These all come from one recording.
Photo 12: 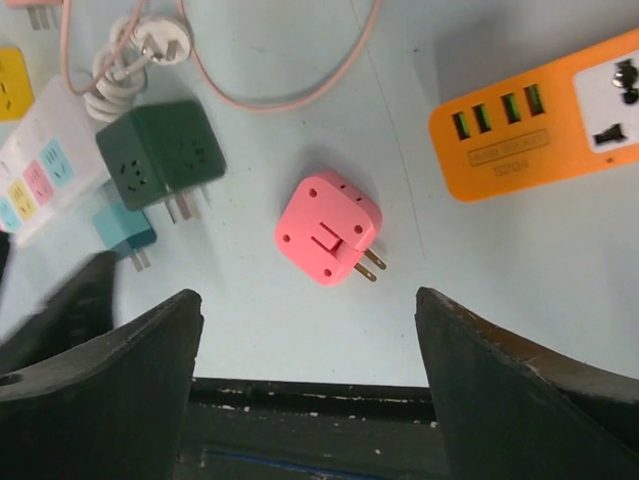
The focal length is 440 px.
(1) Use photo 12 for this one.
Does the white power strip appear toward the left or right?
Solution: left
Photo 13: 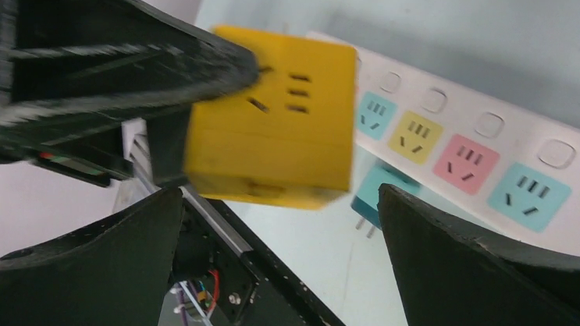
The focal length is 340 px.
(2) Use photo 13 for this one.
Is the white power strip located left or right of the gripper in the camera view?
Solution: right
